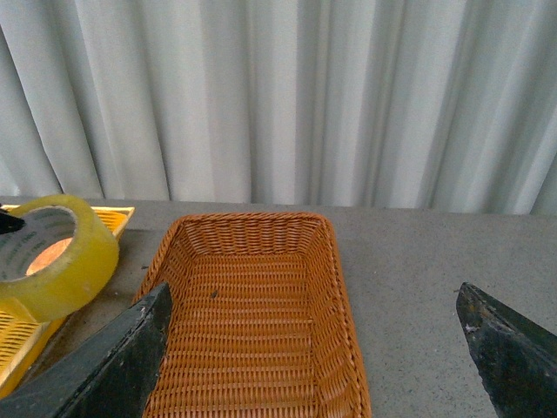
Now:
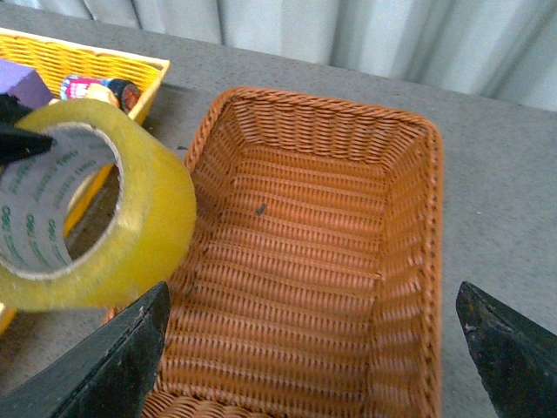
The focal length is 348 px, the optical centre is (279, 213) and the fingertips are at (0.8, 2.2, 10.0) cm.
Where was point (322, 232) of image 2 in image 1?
[263, 300]
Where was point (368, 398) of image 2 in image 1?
[321, 405]
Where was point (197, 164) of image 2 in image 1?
[162, 263]
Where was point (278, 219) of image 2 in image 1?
[228, 298]
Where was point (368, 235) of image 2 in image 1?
[298, 296]
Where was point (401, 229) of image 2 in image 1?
[318, 283]
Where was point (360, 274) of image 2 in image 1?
[297, 322]
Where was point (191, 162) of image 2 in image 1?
[155, 268]
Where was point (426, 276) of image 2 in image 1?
[339, 299]
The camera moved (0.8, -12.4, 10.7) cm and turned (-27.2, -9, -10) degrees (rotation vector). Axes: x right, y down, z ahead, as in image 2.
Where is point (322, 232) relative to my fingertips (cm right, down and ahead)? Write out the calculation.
In image 1: (263, 300)
Lens distortion: small
Corrected for the turn = (263, 300) rotated by (27.2, 9, 10) degrees = (318, 133)
Disparity in y = 133 - 232 = -99 px
Pixels from centre = 133 - 213 = -80 px
Depth = (focal length * move down - pixels from centre * move ahead) / disparity = (348 * (-12.4) - (-80) * 10.7) / (-99) = (-4315.2 - (-856)) / (-99) = -3459.2 / (-99) = 34.9 cm
Right of the camera = (x - centre x) * depth / focal length = (322 - 279) * 34.9 / 348 = 4.3 cm
Down from the camera = (y - centre y) * depth / focal length = (232 - 213) * 34.9 / 348 = 1.9 cm
Offset = (right, down, depth) - fingertips = (4.3, 1.9, 34.9) - (0.8, 2.2, 10.0) = (3.5, -0.3, 24.9) cm
Would closing now pinch that exact spot? no
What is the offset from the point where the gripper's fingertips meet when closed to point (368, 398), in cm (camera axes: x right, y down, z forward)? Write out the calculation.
In image 1: (321, 405)
Lens distortion: small
Corrected for the turn = (321, 405) rotated by (27.2, 9, 10) degrees = (352, 234)
Disparity in y = 234 - 398 = -164 px
Pixels from centre = 234 - 213 = 21 px
Depth = (focal length * move down - pixels from centre * move ahead) / disparity = (348 * (-12.4) - 21 * 10.7) / (-164) = (-4315.2 - 224.7) / (-164) = -4539.9 / (-164) = 27.7 cm
Right of the camera ≈ 7.2 cm
Down from the camera ≈ 14.9 cm
Offset = (right, down, depth) - fingertips = (7.2, 14.9, 27.7) - (0.8, 2.2, 10.0) = (6.4, 12.7, 17.7) cm
Would closing now pinch that exact spot? no
